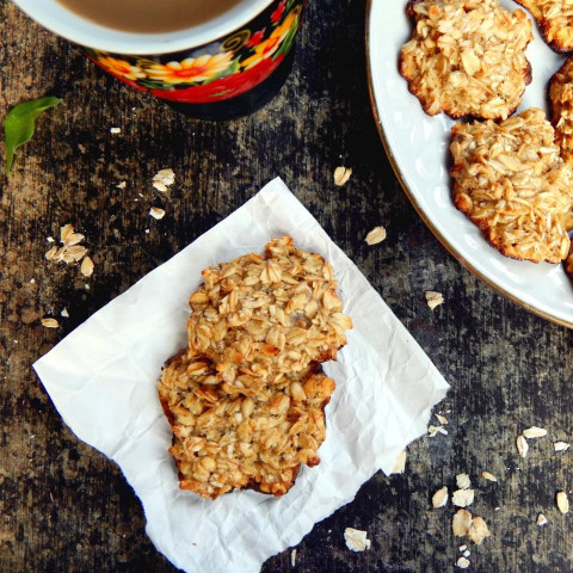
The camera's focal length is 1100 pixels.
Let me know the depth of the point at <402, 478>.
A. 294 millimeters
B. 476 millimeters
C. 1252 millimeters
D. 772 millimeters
B

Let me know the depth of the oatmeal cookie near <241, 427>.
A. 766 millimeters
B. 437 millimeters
B

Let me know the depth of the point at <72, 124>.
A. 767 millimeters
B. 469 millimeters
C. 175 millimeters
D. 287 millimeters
B

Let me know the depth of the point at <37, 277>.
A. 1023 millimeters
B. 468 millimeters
B

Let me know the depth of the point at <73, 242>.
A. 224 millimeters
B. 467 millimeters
B

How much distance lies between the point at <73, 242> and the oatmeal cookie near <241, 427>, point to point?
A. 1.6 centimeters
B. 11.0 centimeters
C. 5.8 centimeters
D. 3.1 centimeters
B

